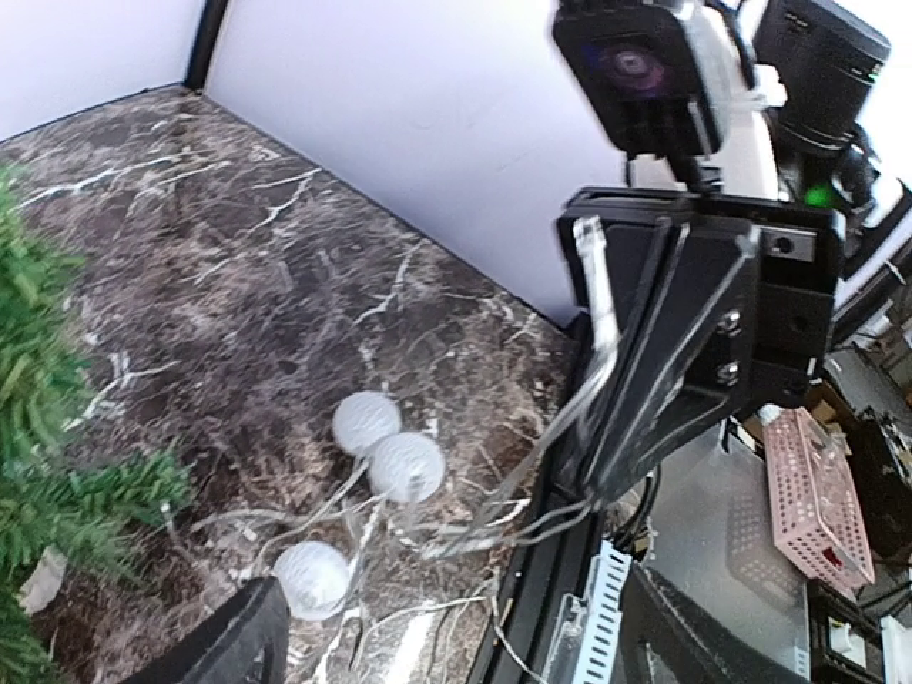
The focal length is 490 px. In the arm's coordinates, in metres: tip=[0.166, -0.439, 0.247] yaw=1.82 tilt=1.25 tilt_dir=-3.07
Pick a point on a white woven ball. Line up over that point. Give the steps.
White woven ball: pixel (406, 470)
Going straight down, the gripper lands at: (277, 677)
Error right in the picture ≈ 0.068 m
Error up in the picture ≈ 0.159 m
Picture right, in the arm's axes = (cos(yaw), sin(yaw)) = (cos(1.82), sin(1.82)) = (-0.247, 0.969)
Picture up, in the arm's axes = (-sin(yaw), cos(yaw)) = (-0.969, -0.247)
Move = error right × picture right + error up × picture up = 0.068 × (-0.247, 0.969) + 0.159 × (-0.969, -0.247) = (-0.171, 0.027) m
Goal = tip + move = (0.166, -0.439) + (-0.171, 0.027) = (-0.005, -0.412) m
Length of the move = √((-0.171)² + 0.027²) = 0.173 m
Lined up to begin with (within 0.02 m)? 0.173 ≥ 0.02, so no
